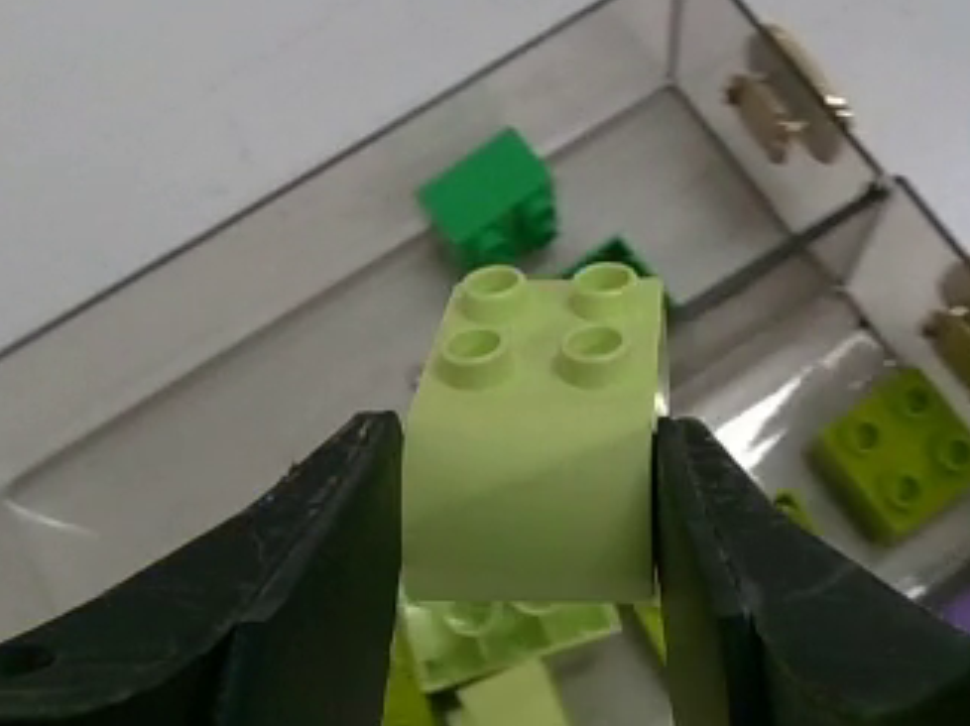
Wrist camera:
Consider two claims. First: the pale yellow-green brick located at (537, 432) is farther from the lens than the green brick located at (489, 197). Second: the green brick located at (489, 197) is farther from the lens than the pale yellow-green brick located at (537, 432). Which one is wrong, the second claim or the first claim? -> the first claim
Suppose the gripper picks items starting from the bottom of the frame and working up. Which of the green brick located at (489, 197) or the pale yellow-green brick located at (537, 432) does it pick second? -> the green brick
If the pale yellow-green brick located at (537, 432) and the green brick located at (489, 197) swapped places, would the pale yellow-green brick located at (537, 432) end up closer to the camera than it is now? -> no
